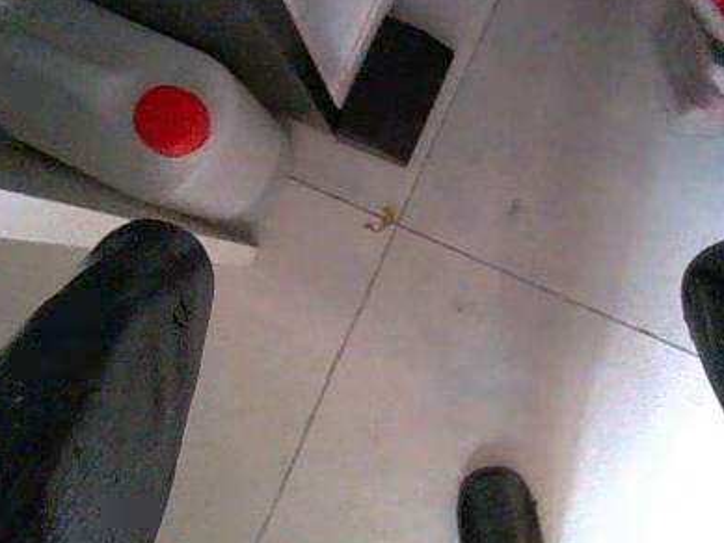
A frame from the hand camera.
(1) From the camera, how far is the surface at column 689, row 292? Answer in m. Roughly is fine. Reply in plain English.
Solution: 0.11 m.
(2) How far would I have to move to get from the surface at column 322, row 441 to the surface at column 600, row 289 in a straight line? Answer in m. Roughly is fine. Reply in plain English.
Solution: Approximately 0.28 m.
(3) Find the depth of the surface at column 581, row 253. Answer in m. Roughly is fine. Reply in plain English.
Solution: Depth: 0.66 m.
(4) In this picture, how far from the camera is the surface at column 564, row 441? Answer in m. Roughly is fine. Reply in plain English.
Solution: About 0.66 m.
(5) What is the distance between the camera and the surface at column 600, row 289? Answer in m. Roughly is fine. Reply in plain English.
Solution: Approximately 0.66 m.
